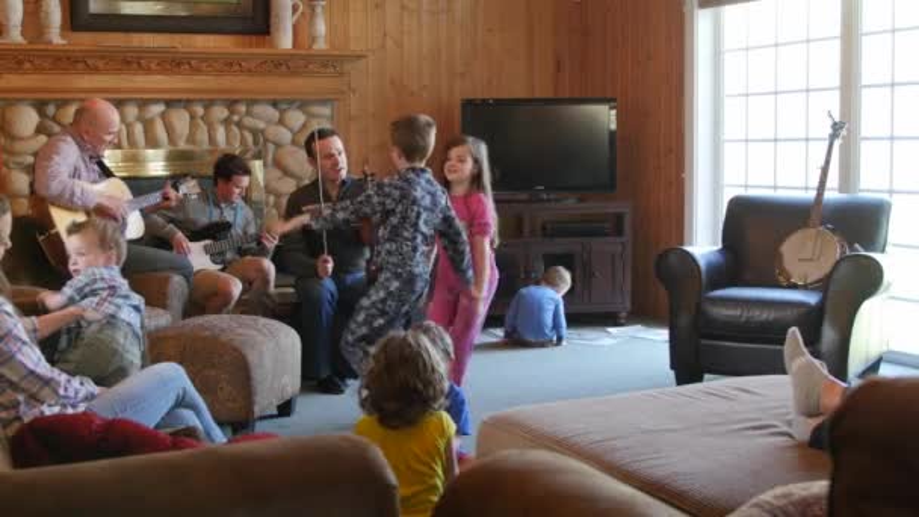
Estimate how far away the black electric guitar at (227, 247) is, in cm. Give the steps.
Edge pixels: (188, 254), (259, 235)
Real size ≈ 34.4 cm
Size in pixels = √((259 - 188)² + (254 - 235)²) = 73 px
Focal length ≈ 1160 px
Distance from the camera = focal length · real size / size in pixels = 1160 · 34.4 / 73 = 546.6 cm
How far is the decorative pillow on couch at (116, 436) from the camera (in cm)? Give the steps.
Edge pixels: (10, 461), (199, 439)
Real size ≈ 32.7 cm
Size in pixels = √((199 - 10)² + (461 - 439)²) = 190 px
Distance from the camera = focal length · real size / size in pixels = 1160 · 32.7 / 190 = 199.6 cm
